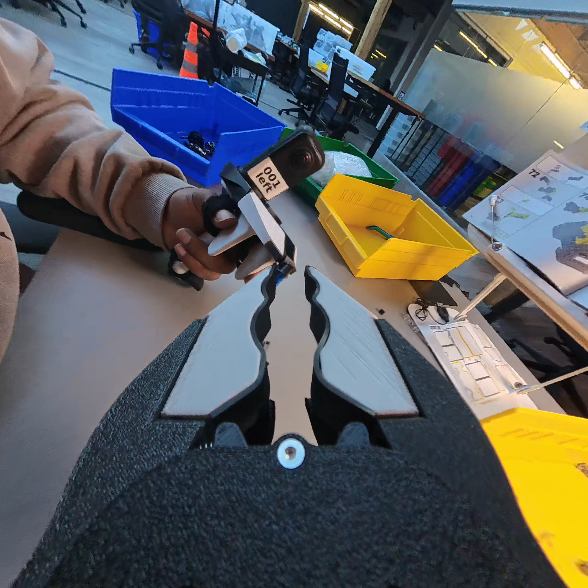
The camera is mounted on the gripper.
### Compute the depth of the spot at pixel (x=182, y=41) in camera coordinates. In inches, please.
~92.0 inches

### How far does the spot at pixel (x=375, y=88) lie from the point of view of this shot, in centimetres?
~278.5 centimetres

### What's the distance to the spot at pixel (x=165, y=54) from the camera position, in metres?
~3.224 metres

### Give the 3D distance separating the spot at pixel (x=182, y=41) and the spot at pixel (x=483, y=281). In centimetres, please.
~389.0 centimetres

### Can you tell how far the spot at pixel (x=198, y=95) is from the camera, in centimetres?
~57.4 centimetres

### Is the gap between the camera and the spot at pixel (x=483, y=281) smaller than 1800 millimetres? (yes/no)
no

